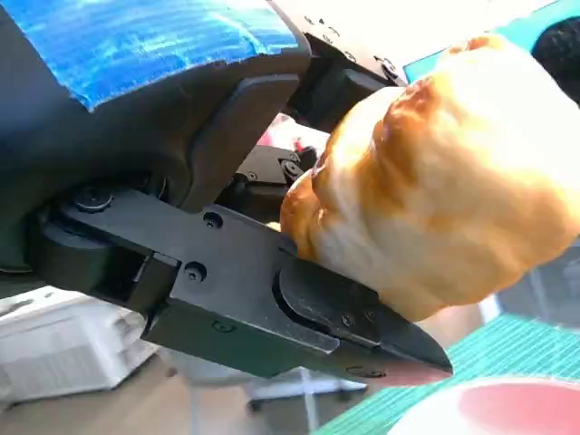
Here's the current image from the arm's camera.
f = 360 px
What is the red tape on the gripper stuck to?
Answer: The tape is blue, not red, and it is stuck to the gripper's black body.
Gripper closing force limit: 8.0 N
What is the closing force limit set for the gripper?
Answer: 8.0 N
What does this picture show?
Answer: A black robotic gripper with blue tape on it holds a golden-brown, bread-like item above a green ridged surface, with part of a pink round object in the lower right corner.
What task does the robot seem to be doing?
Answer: Picking up and moving a bread-like item
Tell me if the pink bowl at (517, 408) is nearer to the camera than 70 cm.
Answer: Yep.
